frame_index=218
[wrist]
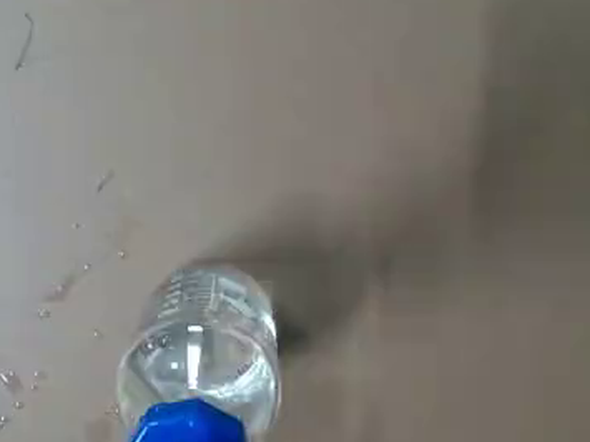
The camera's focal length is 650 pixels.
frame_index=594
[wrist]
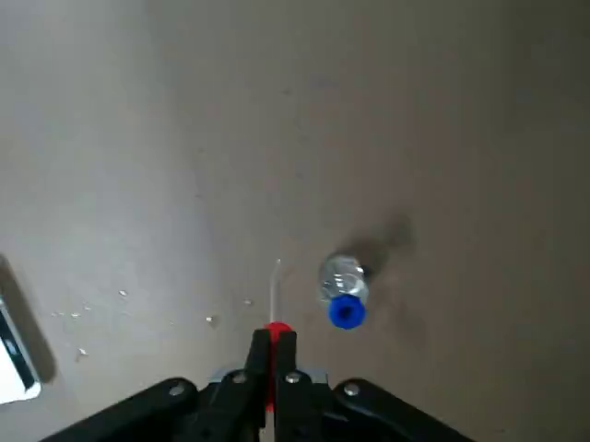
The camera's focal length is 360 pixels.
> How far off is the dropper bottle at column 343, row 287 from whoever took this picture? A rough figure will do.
Around 15 inches.
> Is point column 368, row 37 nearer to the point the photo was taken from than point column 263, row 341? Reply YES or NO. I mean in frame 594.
NO.
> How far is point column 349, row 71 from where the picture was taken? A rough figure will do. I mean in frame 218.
Around 10 inches.
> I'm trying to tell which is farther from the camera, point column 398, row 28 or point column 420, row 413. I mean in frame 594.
Point column 398, row 28.
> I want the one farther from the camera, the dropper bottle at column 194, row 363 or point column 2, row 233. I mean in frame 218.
Point column 2, row 233.
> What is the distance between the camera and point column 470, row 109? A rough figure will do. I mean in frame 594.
Around 16 inches.
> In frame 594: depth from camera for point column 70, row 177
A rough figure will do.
Around 17 inches.
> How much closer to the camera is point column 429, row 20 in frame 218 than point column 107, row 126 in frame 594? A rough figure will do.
7 inches.
